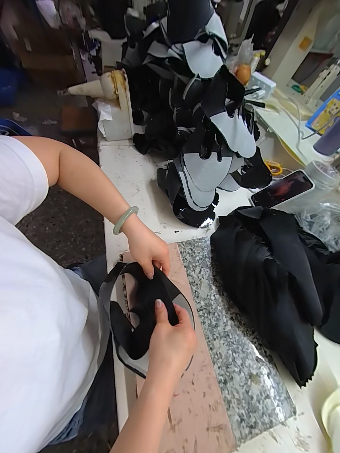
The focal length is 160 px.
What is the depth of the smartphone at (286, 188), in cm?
52.3
